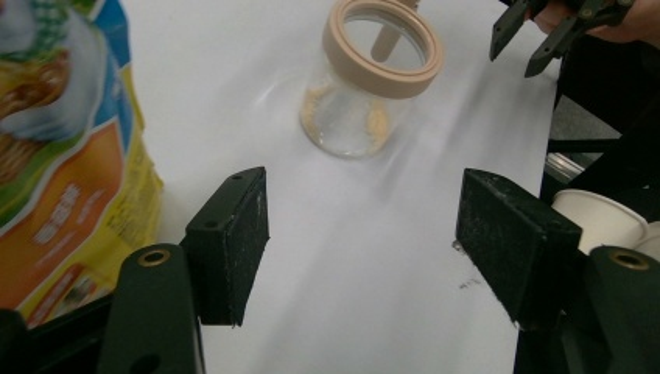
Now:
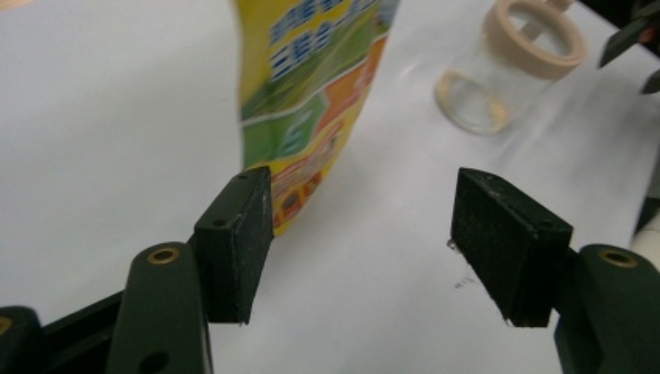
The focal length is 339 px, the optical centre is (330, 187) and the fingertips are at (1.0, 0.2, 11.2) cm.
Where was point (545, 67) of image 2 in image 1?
[399, 86]
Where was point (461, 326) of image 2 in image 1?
out of view
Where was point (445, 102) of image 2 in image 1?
[312, 128]
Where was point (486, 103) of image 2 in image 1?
[364, 118]
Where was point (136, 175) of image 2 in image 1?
out of view
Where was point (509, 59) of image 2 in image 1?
[357, 85]
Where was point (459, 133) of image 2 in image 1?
[334, 161]
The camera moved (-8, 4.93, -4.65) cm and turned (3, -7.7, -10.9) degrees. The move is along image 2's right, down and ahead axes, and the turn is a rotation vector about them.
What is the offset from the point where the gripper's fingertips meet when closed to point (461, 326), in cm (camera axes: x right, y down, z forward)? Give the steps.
Match in image 1: out of view, so can't triangulate
Estimated depth: about 23.8 cm
Right of the camera = (x - centre x) * depth / focal length = (461 - 330) * 23.8 / 339 = 9.2 cm
Down from the camera = (y - centre y) * depth / focal length = (326 - 187) * 23.8 / 339 = 9.8 cm
Offset = (right, down, depth) - fingertips = (9.2, 9.8, 23.8) - (1.0, 0.2, 11.2) = (8.2, 9.6, 12.6) cm
If I closed now, would that point be between the fingertips? no
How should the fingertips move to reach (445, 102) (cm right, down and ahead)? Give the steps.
Match in image 1: (312, 128)
Lens distortion: small
With the camera's turn undone = (312, 128) rotated by (-3, 7.7, 10.9) degrees = (367, 148)
Disparity in x = 367 - 445 = -78 px
Pixels from centre = 367 - 330 = 37 px
Depth = (focal length * move right - pixels from centre * move ahead) / disparity = (339 * (-8) - 37 * (-4.65)) / (-78) = (-2712 - (-172.05)) / (-78) = -2539.95 / (-78) = 32.6 cm
Right of the camera = (x - centre x) * depth / focal length = (445 - 330) * 32.6 / 339 = 11.1 cm
Down from the camera = (y - centre y) * depth / focal length = (102 - 187) * 32.6 / 339 = -8.2 cm
Offset = (right, down, depth) - fingertips = (11.1, -8.2, 32.6) - (1.0, 0.2, 11.2) = (10.1, -8.4, 21.4) cm
If I closed now, would that point be between the fingertips? no
